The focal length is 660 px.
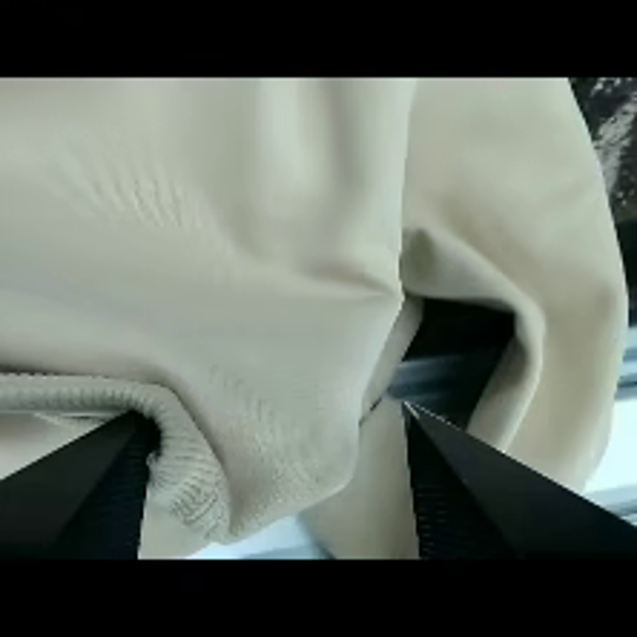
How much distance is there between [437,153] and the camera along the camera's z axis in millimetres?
335

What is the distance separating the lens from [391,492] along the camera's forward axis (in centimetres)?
35.7

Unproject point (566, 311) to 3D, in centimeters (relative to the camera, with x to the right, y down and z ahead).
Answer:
(12.8, -0.3, 35.0)

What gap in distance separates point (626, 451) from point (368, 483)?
168 millimetres

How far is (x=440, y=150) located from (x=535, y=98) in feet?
0.164

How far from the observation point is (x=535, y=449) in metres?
0.337

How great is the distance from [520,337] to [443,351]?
0.064 m

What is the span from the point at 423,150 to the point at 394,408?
138 mm

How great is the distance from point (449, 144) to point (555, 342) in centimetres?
11.5

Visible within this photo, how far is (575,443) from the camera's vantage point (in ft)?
1.142

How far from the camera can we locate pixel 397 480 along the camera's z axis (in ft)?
1.171

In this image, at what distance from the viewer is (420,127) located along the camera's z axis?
32.8cm

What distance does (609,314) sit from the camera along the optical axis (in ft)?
1.132

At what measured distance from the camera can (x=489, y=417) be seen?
0.318 meters

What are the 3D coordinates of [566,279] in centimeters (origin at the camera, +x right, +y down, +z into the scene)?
(12.6, -1.9, 34.6)

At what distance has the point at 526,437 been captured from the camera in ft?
1.089

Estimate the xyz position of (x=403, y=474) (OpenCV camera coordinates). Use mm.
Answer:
(46, 85, 356)

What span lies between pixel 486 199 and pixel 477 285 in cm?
4.8
